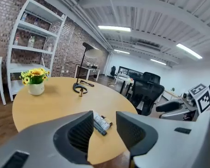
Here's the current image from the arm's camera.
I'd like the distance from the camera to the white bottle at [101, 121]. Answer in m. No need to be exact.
about 0.3 meters
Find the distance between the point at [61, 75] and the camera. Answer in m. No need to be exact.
about 2.5 meters
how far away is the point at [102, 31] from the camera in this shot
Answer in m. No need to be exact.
about 3.0 meters
